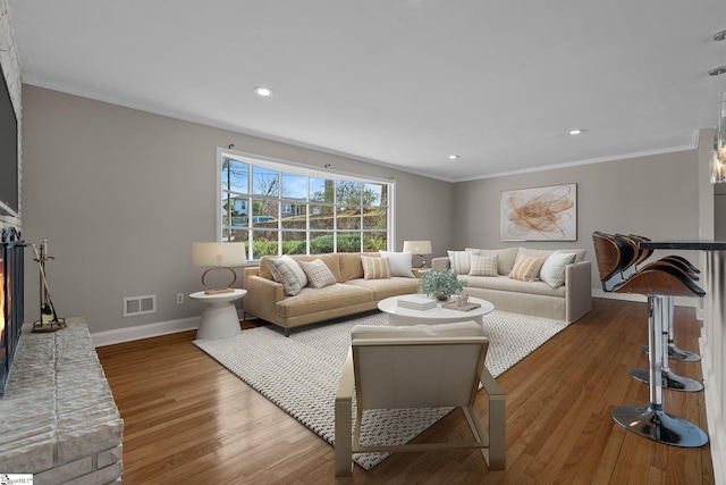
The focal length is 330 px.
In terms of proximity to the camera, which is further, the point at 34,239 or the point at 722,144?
the point at 34,239

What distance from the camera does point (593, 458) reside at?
160 centimetres

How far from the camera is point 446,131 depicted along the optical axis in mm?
4289

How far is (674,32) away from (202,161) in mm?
4350

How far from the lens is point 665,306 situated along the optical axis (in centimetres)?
257

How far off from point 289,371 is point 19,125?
2.99 m

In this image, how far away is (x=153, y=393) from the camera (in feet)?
7.46

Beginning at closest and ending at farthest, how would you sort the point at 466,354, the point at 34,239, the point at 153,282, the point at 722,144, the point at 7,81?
1. the point at 466,354
2. the point at 7,81
3. the point at 722,144
4. the point at 34,239
5. the point at 153,282

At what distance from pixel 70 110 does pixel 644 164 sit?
7.46 metres

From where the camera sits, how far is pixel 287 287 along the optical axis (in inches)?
148

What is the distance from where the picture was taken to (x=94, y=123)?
3.22 metres

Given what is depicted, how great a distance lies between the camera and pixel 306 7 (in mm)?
1976

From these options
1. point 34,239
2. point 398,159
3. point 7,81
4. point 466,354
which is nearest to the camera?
point 466,354

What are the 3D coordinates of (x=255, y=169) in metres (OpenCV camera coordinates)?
(-1.50, -1.02, 4.66)

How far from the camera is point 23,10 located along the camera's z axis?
2016mm

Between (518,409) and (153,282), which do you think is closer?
(518,409)

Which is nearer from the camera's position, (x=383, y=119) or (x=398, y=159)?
(x=383, y=119)

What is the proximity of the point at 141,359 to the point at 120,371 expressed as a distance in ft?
0.90

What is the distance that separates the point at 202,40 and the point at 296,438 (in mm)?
2608

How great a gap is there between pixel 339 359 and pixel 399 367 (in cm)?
150

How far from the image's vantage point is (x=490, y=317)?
4.27m

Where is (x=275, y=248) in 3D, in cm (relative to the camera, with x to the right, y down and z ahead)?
(-129, 8, 488)

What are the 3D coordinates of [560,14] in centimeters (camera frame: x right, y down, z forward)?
(119, -137, 200)
